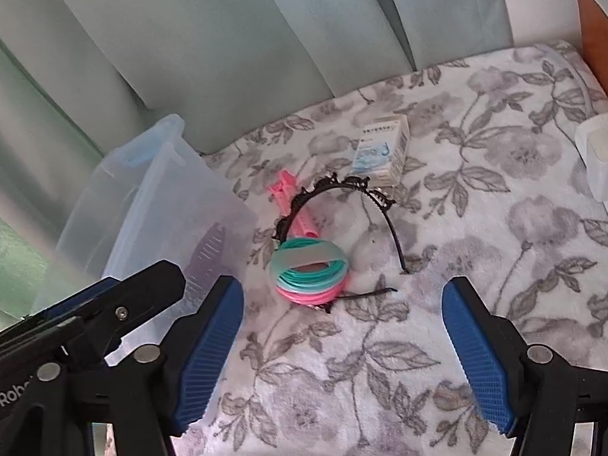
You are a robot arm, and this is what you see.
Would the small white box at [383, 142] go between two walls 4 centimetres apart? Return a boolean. false
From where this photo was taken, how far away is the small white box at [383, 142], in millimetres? 368 millimetres
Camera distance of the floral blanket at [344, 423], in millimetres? 237 millimetres
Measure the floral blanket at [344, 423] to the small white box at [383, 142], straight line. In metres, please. 0.265 metres
